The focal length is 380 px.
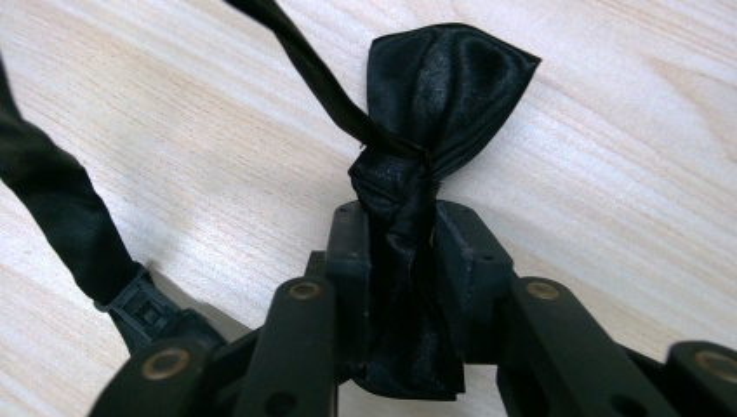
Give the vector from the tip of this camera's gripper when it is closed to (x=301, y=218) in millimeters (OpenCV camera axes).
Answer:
(-30, -3, 7)

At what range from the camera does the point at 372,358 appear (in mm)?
93

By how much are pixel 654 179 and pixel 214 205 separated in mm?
137

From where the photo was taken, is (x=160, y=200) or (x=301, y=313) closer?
(x=301, y=313)

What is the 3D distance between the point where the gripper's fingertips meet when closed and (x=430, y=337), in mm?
33

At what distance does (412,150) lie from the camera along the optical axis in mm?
91

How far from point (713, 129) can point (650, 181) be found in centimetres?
2.5

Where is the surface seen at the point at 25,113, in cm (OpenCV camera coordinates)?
(-11.4, -3.1, 12.5)

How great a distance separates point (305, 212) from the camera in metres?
0.119

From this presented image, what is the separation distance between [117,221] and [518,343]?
0.123 m

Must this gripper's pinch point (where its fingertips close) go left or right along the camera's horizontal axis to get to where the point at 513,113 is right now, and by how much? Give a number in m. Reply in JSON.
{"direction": "right", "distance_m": 0.037}

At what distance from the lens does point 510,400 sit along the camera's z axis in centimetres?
6.8

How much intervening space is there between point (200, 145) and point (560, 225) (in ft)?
0.381

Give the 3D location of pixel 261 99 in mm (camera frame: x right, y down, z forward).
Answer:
(-34, -35, 121)

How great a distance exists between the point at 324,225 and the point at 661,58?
0.383ft

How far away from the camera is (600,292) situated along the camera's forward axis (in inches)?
4.51

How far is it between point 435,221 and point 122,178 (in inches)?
4.00

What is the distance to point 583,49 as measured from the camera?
0.385 ft

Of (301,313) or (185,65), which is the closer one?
(301,313)

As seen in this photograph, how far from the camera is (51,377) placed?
0.121 m

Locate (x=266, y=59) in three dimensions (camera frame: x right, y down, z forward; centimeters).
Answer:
(-3.3, -4.8, 12.2)

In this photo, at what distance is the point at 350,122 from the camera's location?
0.093 metres

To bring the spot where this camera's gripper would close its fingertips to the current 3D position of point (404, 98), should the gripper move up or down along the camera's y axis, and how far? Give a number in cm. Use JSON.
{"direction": "up", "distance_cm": 3.3}

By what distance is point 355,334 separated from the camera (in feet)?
0.249

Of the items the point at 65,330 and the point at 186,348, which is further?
the point at 65,330
